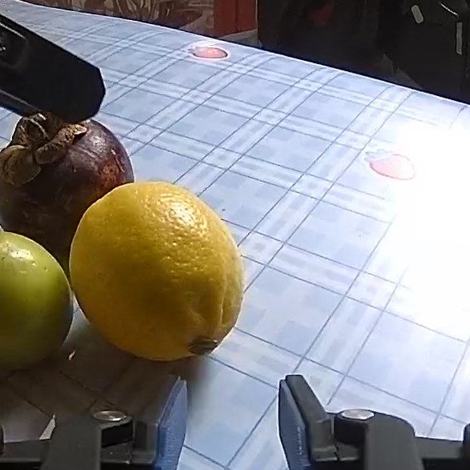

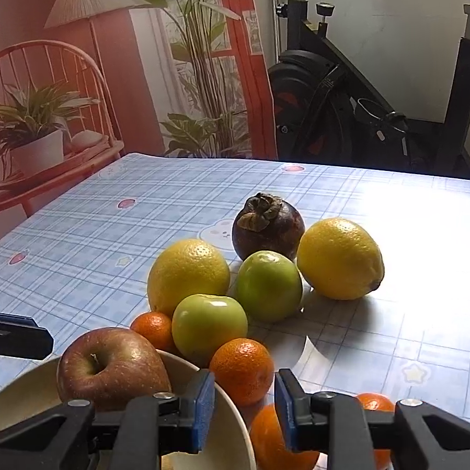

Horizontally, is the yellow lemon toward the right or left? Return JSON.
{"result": "right"}

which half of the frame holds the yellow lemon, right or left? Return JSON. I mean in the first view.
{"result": "left"}

